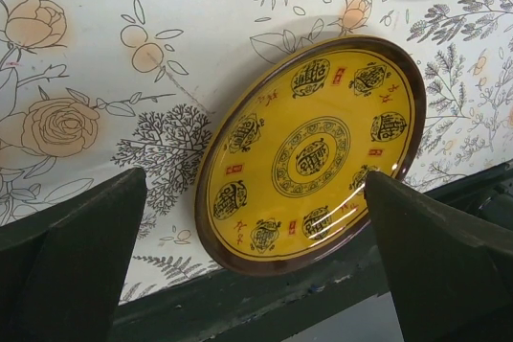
side offset from the gripper to the amber plate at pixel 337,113: 45 millimetres right
tool tip to the amber plate along axis: 62 millimetres
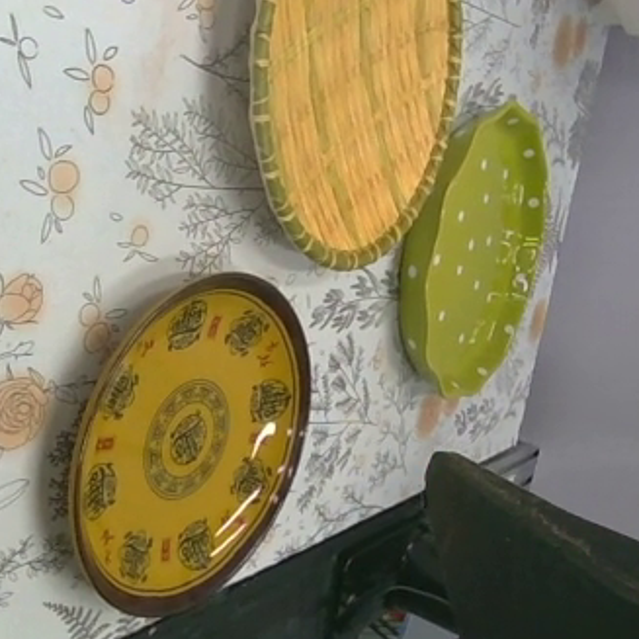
side offset from the gripper to the amber patterned plate at pixel 198,407: 3 millimetres left
tool tip to the dotted lime-green plate at pixel 477,235 along axis: 326 millimetres
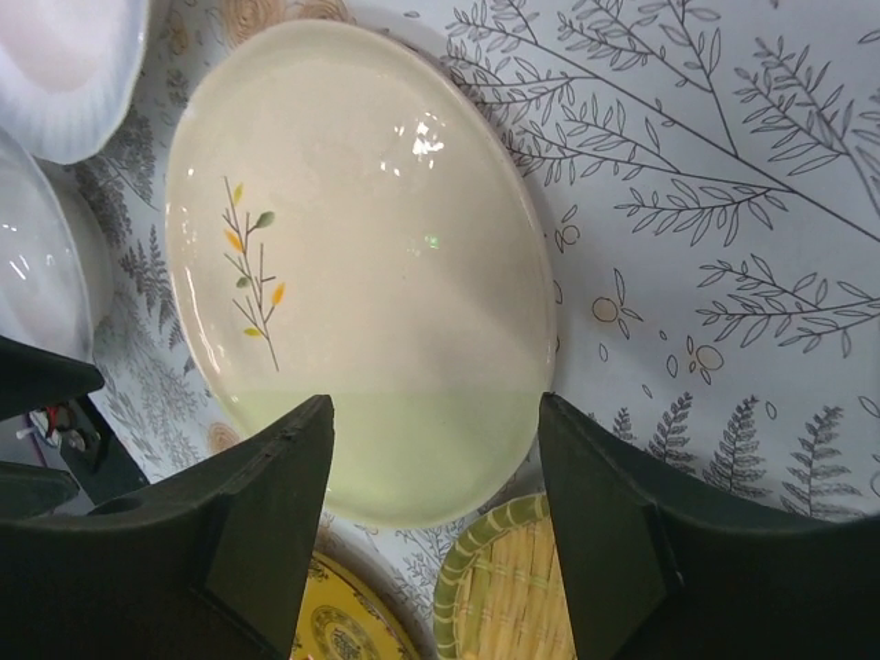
side offset from the gripper to the yellow woven-look plate at pixel 499,597: 25 millimetres right
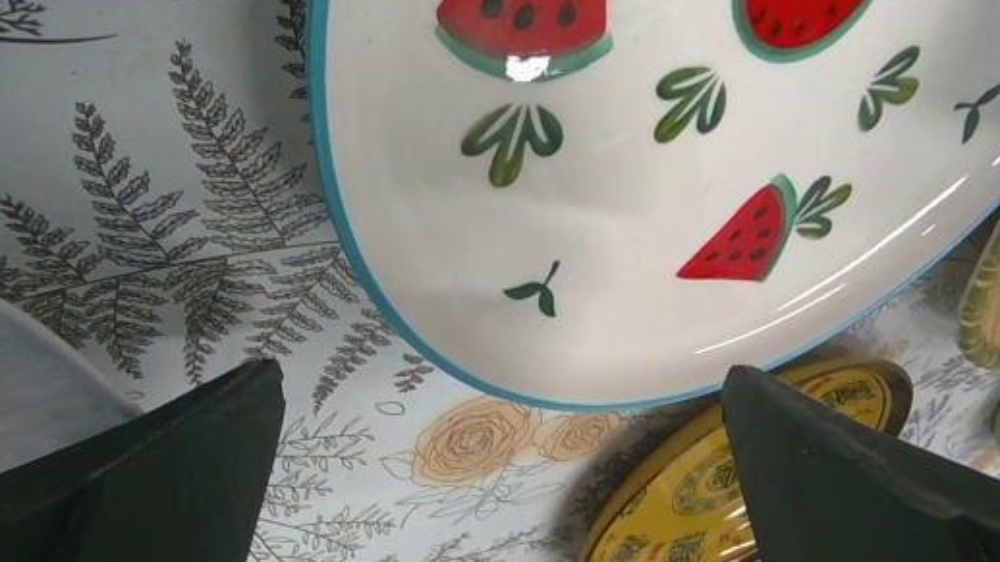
side offset from the gripper to the plate at pixel 666,99: 34 millimetres right
